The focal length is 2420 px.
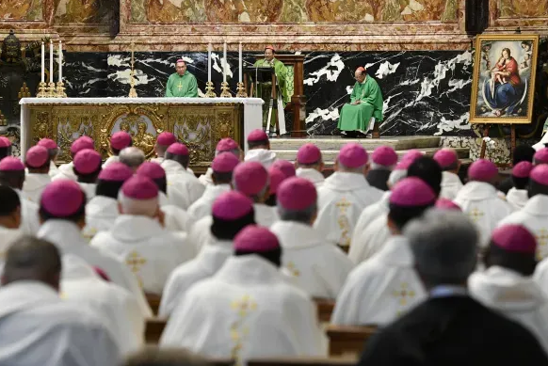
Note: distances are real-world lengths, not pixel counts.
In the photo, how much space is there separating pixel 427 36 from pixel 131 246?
29424 mm

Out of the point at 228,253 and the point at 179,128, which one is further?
the point at 179,128

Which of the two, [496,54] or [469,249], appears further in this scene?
[496,54]

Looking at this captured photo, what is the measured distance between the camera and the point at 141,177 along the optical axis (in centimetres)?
1392

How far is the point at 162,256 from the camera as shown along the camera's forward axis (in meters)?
13.7

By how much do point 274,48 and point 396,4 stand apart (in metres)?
2.38

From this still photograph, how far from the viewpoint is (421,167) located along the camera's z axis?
15.9 meters

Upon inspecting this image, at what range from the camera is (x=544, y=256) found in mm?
15532

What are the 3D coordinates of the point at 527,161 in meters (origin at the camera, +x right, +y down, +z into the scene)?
(2.26, -0.19, 21.49)

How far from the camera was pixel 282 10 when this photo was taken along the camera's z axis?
43.4 m

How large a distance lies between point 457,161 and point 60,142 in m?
13.6

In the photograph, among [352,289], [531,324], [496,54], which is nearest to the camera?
[531,324]

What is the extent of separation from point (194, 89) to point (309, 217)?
27069 mm

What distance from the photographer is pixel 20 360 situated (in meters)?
7.89

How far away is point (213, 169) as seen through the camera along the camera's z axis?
1852 centimetres

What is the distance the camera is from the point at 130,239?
13.7 m

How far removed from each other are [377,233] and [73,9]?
29.4 m

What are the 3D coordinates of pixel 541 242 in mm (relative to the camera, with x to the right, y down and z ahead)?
(1738, 385, 15680)

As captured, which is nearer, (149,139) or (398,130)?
(149,139)

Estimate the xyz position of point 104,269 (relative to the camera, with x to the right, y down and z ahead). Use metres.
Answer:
(-0.84, 0.43, 12.01)

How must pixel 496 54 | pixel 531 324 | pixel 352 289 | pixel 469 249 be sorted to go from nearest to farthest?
1. pixel 469 249
2. pixel 531 324
3. pixel 352 289
4. pixel 496 54

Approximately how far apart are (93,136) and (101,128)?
0.16 metres

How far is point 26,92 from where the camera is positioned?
37704 mm
